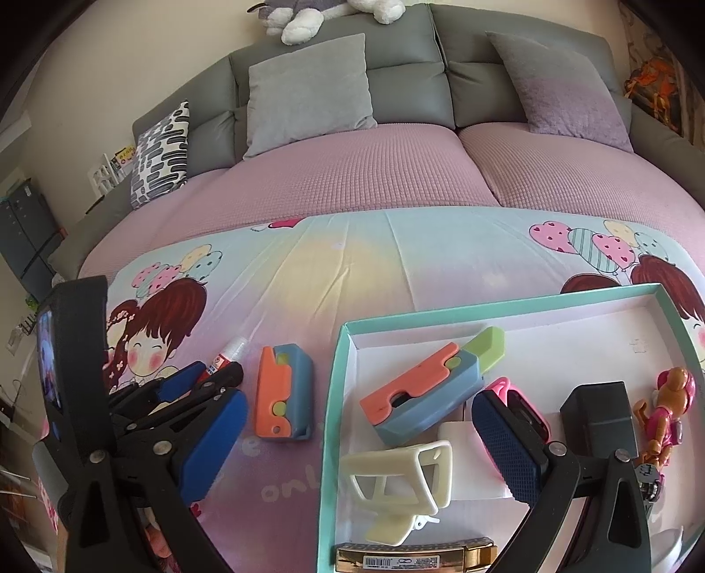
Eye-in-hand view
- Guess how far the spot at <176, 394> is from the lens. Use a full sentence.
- In camera coordinates, the spot at <176, 394> has a depth of 16.7 cm.
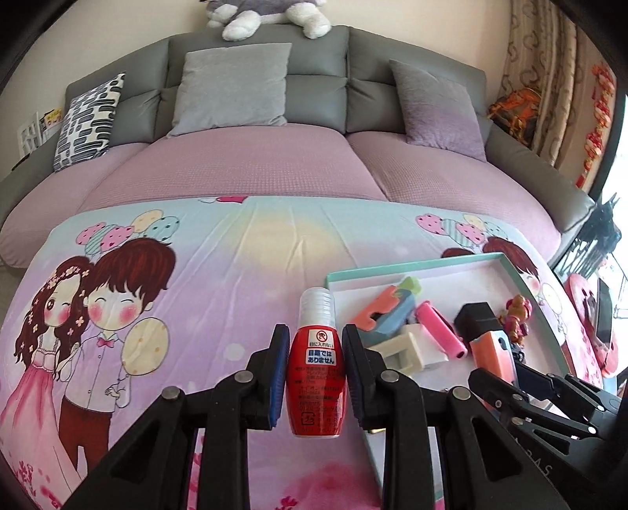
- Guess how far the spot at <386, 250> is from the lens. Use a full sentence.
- In camera coordinates, the spot at <386, 250> has a depth of 30.3 cm.
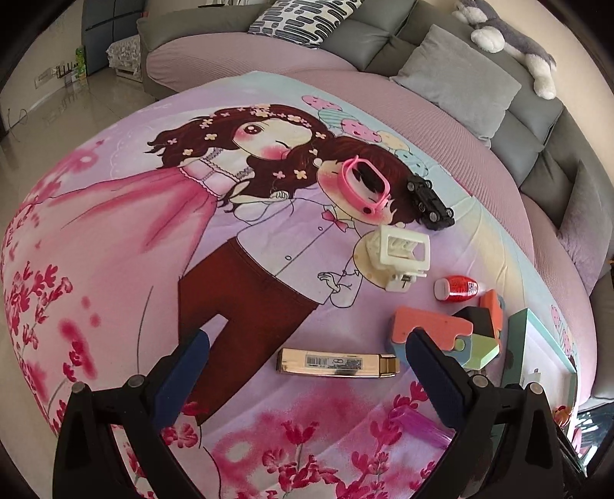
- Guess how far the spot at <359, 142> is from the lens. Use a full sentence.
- In camera coordinates, the spot at <359, 142> has a depth of 26.8 cm.
